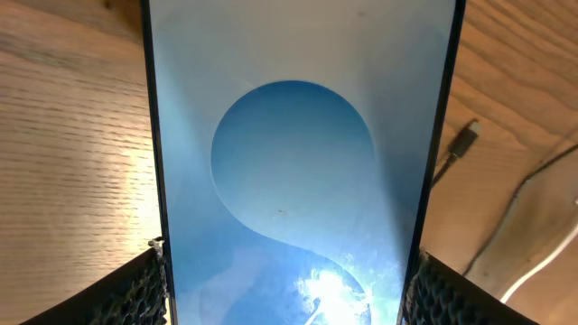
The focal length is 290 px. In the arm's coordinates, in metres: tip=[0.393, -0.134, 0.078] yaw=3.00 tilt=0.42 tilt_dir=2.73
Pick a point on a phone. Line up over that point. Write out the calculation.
Phone: pixel (300, 84)
Where the gripper would land: (288, 266)
Gap right in the picture ~ 0.005 m
Gap up in the picture ~ 0.057 m
Picture right, in the arm's axes = (cos(yaw), sin(yaw)) = (cos(3.00), sin(3.00)) = (-0.990, 0.141)
Picture up, in the arm's axes = (-sin(yaw), cos(yaw)) = (-0.141, -0.990)
Move = gap right * picture right + gap up * picture up = 0.005 * (-0.990, 0.141) + 0.057 * (-0.141, -0.990) = (-0.013, -0.056) m
Target = tip + move = (0.393, -0.134) + (-0.013, -0.056) = (0.380, -0.190) m
Length of the move = sqrt((-0.013)**2 + (-0.056)**2) = 0.057 m
Lined up already (within 0.02 m)? 0.057 >= 0.02, so no
